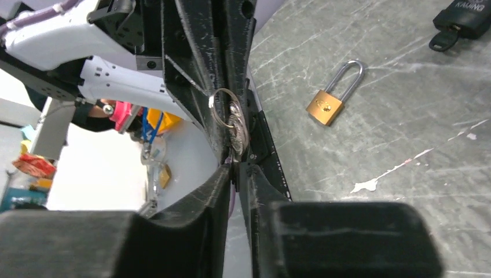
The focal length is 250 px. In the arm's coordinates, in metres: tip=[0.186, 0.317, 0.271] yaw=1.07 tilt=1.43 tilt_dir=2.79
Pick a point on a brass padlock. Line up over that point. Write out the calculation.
Brass padlock: pixel (324, 107)
Spot straight below the gripper: (399, 221)
Gap right in the picture ≈ -0.063 m
Gap up in the picture ≈ 0.194 m
Picture right, in the arm's axes = (cos(yaw), sin(yaw)) = (cos(1.07), sin(1.07)) = (0.480, 0.877)
Picture up, in the arm's axes = (-sin(yaw), cos(yaw)) = (-0.877, 0.480)
Move = gap right × picture right + gap up × picture up = -0.063 × (0.480, 0.877) + 0.194 × (-0.877, 0.480) = (-0.200, 0.038) m
New position = tip + move = (0.186, 0.317) + (-0.200, 0.038) = (-0.014, 0.355) m
Distance to move = √((-0.200)² + 0.038²) = 0.204 m
Lined up before the move (within 0.02 m)? 0.204 ≥ 0.02, so no
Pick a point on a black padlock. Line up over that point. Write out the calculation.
Black padlock: pixel (462, 21)
Spot straight below the gripper: (399, 221)
Gap right in the picture ≈ 0.137 m
Gap up in the picture ≈ 0.207 m
Picture right, in the arm's axes = (cos(yaw), sin(yaw)) = (cos(1.07), sin(1.07)) = (0.480, 0.877)
Picture up, in the arm's axes = (-sin(yaw), cos(yaw)) = (-0.877, 0.480)
Move = gap right × picture right + gap up × picture up = 0.137 × (0.480, 0.877) + 0.207 × (-0.877, 0.480) = (-0.116, 0.220) m
New position = tip + move = (0.186, 0.317) + (-0.116, 0.220) = (0.070, 0.537) m
Distance to move = √((-0.116)² + 0.220²) = 0.249 m
Lined up before the move (within 0.02 m)? 0.249 ≥ 0.02, so no
